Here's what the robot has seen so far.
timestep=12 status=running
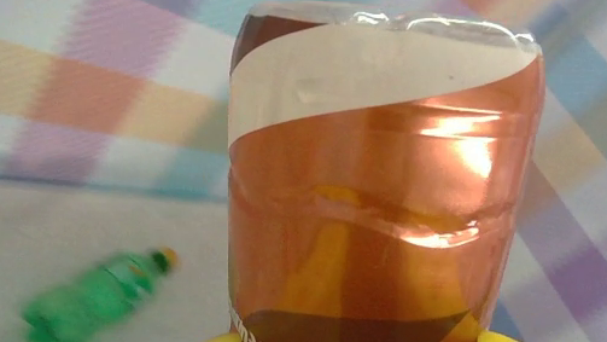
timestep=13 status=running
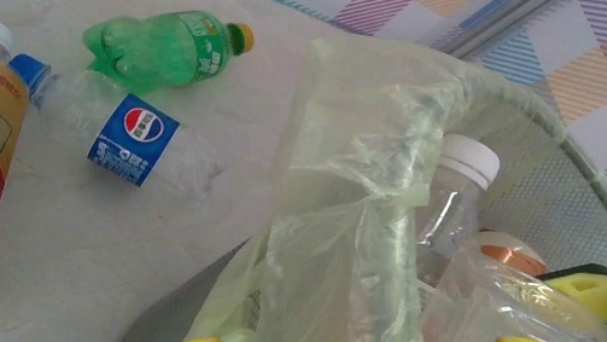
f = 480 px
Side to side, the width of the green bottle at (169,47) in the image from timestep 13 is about 0.06 meters.
